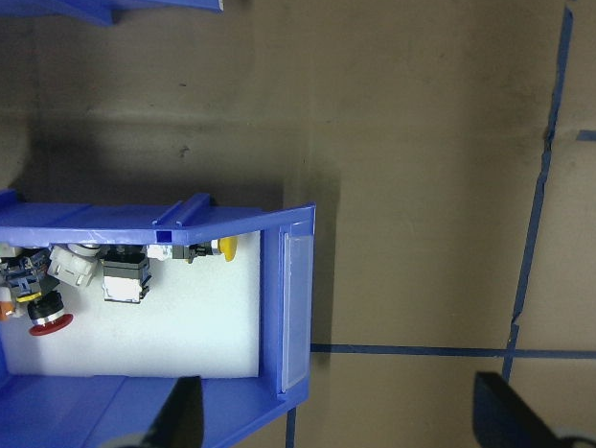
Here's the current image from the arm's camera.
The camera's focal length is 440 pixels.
Please report the distance between the lens and the point at (201, 162). Answer in cm.
43.2 cm
Range to the point at (518, 236)? Answer in cm.
45.3 cm
Taking depth into account, what's the distance between the point at (108, 357) and the point at (518, 236)? Answer in cm.
43.9 cm
I need to know if the point at (436, 388) is closer than 30 cm to the camera. True or false?
false
